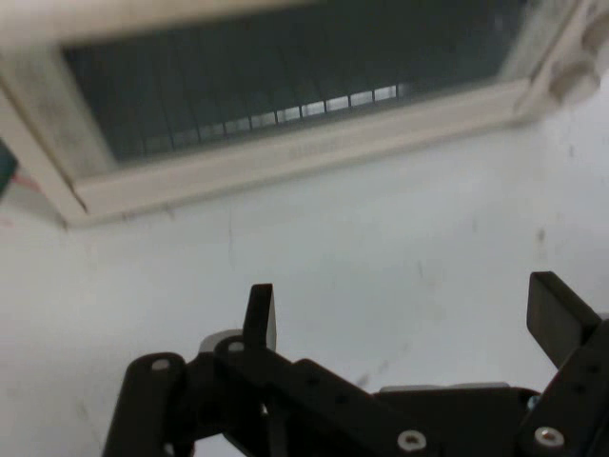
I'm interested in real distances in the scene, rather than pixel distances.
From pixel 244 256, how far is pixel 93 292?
0.422ft

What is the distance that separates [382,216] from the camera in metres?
0.533

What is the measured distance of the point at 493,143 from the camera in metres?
0.575

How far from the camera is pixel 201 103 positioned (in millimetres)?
475

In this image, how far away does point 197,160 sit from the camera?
497 millimetres

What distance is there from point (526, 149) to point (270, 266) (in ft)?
0.923

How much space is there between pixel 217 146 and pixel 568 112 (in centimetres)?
36.2

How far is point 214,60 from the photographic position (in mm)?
440

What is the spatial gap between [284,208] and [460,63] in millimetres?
210

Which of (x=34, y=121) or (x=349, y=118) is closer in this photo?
(x=34, y=121)

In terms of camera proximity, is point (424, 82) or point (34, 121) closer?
point (34, 121)

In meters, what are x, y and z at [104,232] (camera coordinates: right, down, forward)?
(-0.177, 0.004, 0.509)

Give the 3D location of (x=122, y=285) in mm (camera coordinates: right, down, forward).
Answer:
(-155, 49, 491)

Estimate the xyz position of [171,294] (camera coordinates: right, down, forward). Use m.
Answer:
(-0.113, 0.057, 0.490)

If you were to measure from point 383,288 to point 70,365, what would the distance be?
0.864ft

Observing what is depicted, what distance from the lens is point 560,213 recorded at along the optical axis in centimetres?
54.5

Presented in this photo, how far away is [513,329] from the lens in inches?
19.49

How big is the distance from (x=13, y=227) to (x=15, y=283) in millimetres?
52

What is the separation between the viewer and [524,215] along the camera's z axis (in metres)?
0.543

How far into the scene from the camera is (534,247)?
52.9cm

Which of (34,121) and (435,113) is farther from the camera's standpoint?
(435,113)
